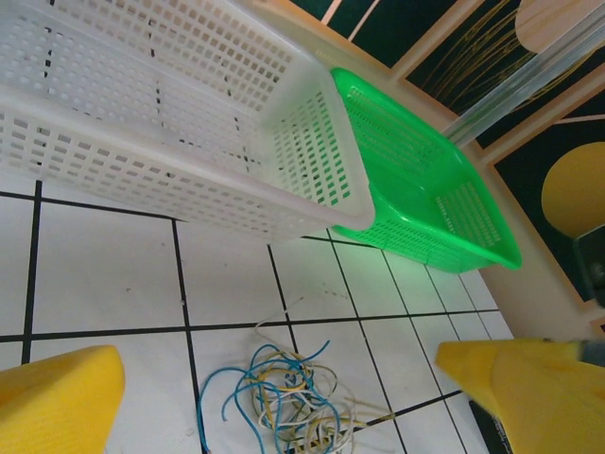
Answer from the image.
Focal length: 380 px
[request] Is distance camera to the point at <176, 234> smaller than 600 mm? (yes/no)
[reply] Yes.
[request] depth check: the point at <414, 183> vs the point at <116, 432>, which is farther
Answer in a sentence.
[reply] I think the point at <414, 183>.
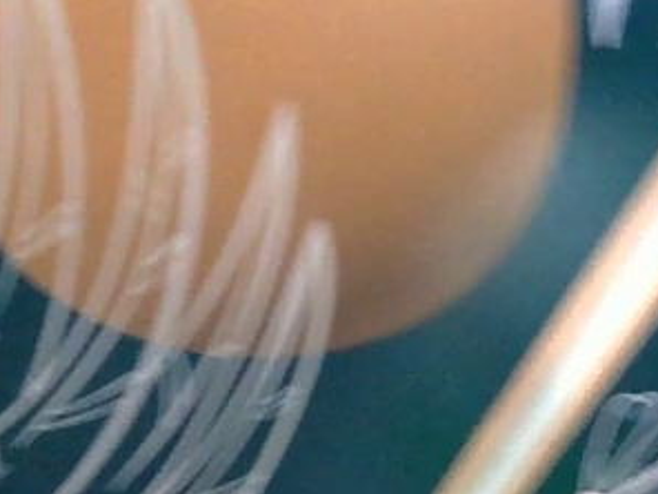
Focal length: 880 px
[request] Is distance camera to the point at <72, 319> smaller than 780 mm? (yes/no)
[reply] Yes.
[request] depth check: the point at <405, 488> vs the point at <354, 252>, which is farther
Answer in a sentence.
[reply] I think the point at <405, 488>.
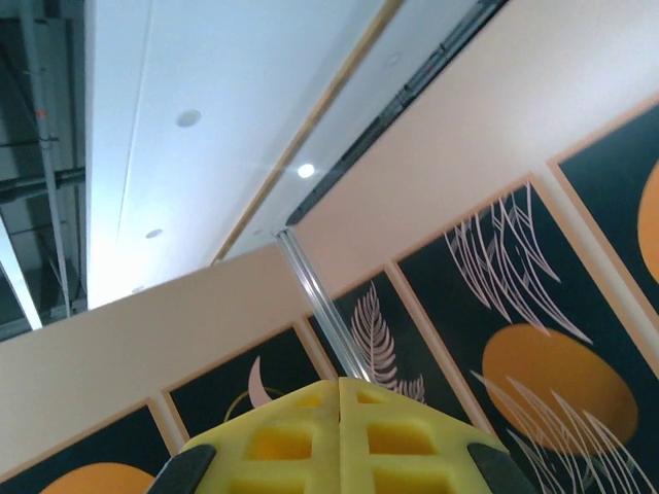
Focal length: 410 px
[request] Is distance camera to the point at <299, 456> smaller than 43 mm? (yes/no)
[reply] No.
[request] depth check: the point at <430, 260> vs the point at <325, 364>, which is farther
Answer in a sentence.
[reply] I think the point at <325, 364>.
